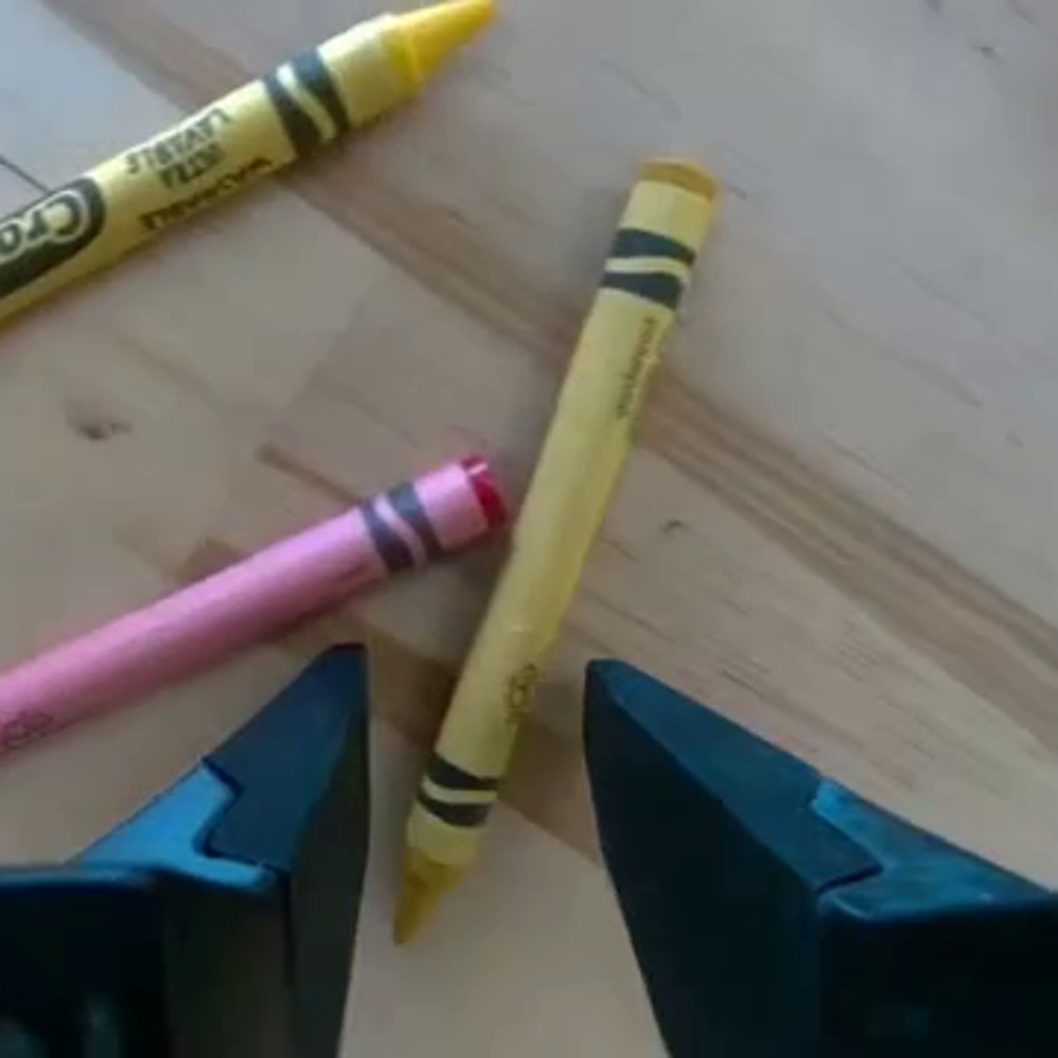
Which way should the camera turn, left or right, for the pink crayon at (136,653) to leave the frame before whatever is at the centre of the current view does?

right

After a horizontal flip of the picture, which one should I tell a viewer is the rightmost, the pink crayon at (136,653) or the yellow crayon at (548,545)?

the pink crayon

